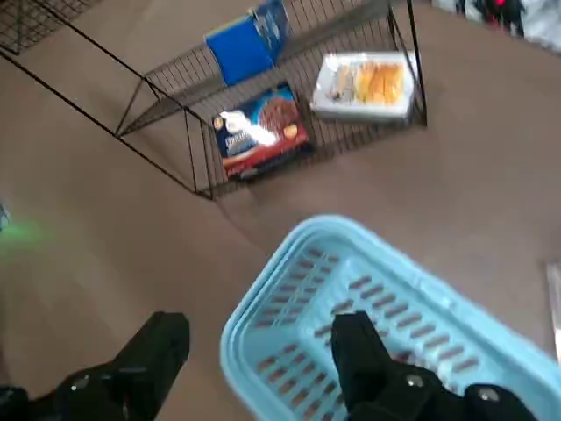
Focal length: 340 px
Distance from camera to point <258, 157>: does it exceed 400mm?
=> Yes
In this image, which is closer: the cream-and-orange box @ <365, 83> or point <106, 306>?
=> The nearer one is the cream-and-orange box @ <365, 83>.
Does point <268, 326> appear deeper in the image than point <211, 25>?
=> No
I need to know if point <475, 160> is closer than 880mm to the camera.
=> Yes
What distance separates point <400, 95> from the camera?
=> Point <400, 95> sits about 500mm away.
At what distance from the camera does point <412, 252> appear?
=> Somewhere near 507mm.
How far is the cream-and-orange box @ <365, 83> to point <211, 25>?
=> roughly 425mm
